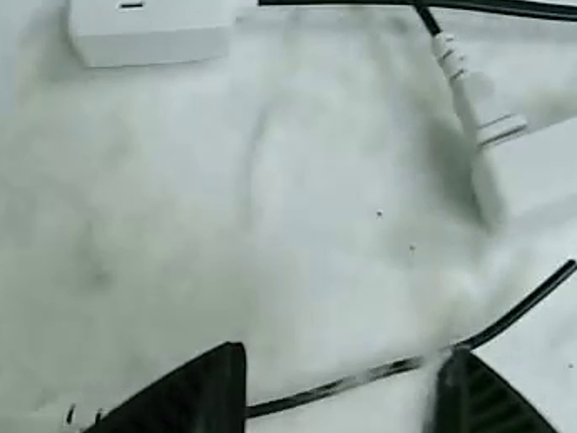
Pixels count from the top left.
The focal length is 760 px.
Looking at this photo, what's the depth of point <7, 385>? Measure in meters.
I'd say 0.214 m.
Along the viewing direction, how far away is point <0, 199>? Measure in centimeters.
It's 23.6 cm away.
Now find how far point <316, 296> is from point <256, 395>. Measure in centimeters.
About 3.3 cm, straight-line.
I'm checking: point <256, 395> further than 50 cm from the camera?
no
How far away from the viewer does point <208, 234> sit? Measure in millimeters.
227 mm, roughly.
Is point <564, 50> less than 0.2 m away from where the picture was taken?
no
